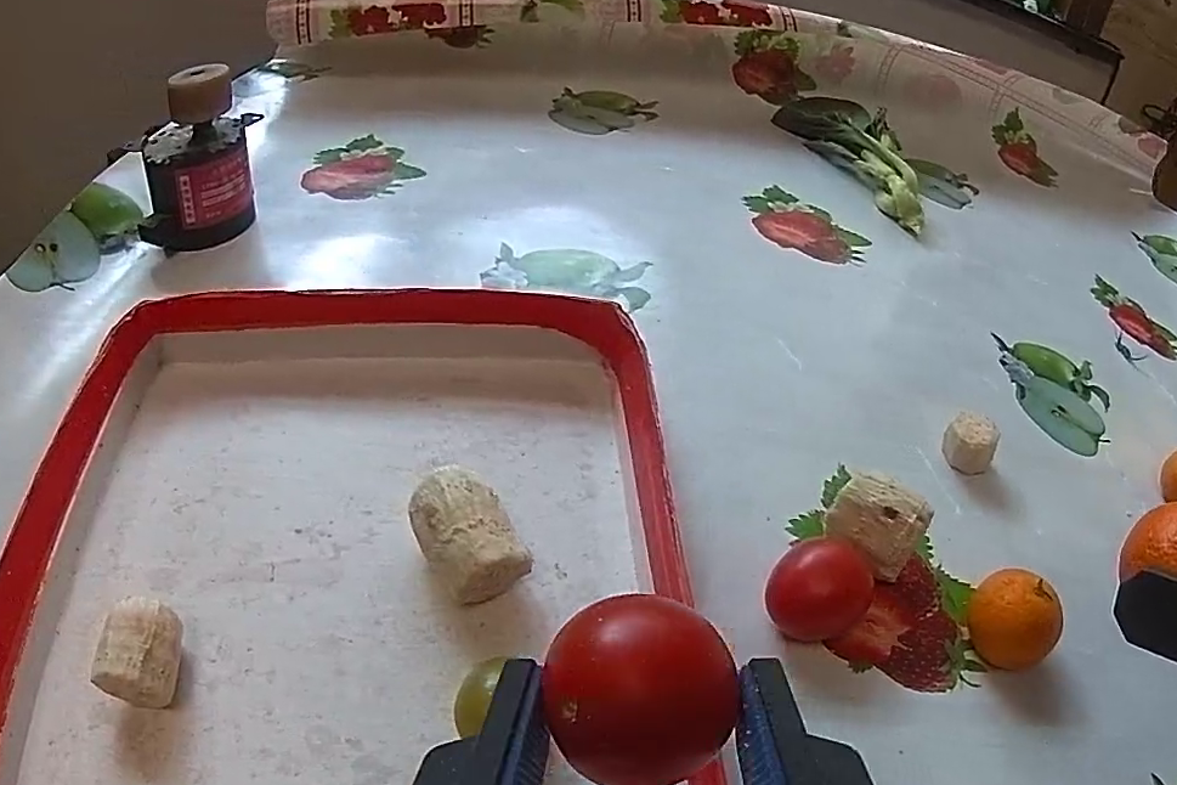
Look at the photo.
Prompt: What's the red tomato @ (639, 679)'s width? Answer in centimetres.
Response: 3.0

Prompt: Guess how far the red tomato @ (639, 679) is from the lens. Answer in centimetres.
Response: 10.7

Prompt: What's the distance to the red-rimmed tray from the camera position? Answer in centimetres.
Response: 23.7

